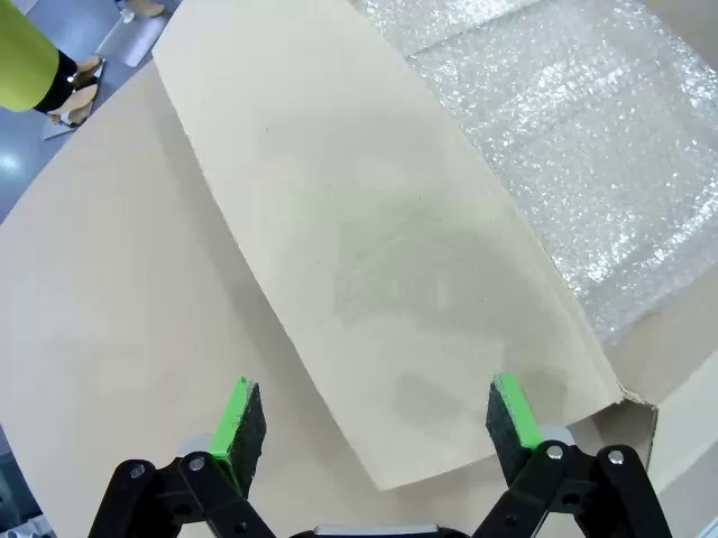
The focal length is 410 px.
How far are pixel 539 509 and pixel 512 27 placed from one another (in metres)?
0.29

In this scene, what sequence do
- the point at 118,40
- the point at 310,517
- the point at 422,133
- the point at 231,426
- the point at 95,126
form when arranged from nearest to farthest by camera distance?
the point at 231,426 < the point at 422,133 < the point at 310,517 < the point at 95,126 < the point at 118,40

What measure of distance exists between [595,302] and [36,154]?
211.6cm

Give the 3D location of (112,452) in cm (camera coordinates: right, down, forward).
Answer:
(-19.8, 14.3, 26.3)

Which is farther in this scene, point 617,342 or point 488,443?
point 617,342

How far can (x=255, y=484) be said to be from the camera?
244mm

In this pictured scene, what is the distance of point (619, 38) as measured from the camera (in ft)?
0.73

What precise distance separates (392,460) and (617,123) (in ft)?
0.82

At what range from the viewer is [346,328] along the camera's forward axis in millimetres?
188

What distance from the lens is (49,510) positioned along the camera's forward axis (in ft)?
0.89

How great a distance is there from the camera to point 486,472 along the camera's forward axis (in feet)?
0.73

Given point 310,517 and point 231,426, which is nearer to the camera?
point 231,426

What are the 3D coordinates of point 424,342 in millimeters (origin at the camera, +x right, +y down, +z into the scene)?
(28, 28, 167)

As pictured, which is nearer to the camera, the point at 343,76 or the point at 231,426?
the point at 231,426

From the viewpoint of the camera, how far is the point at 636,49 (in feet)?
0.72

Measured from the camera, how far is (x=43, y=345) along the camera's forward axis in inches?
11.17

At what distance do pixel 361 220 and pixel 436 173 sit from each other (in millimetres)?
39

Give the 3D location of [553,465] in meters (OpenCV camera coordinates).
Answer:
(0.048, 0.047, 0.085)

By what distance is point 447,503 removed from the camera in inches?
8.87

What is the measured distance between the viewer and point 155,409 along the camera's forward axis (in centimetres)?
26.0

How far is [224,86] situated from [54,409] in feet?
1.01

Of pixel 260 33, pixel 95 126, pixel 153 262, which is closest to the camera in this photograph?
pixel 260 33

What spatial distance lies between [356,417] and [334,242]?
86 mm
